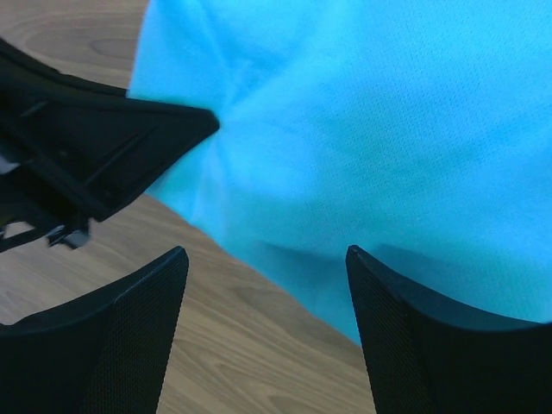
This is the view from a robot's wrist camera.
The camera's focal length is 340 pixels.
**Question:** Must the end effector translate rightward to align with the turquoise cloth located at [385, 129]?
**Answer:** Yes

**Question:** how far ahead of the gripper tips is the turquoise cloth along its axis
Report lengths in centimetres.
**Answer:** Estimated 4.8 cm.

